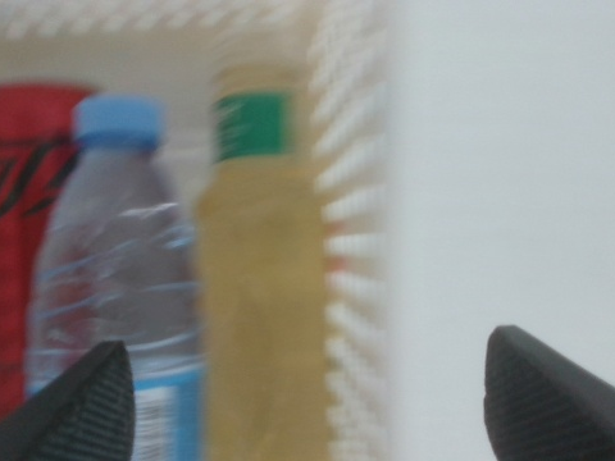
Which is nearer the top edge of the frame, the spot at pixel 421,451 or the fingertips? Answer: The fingertips.
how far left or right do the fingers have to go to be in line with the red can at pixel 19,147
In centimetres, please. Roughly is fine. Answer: Left: 12 centimetres.
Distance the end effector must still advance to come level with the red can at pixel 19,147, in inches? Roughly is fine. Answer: ~5 inches.
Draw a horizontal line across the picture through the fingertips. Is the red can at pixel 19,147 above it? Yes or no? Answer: Yes.
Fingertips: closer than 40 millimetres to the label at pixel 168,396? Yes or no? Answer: No.
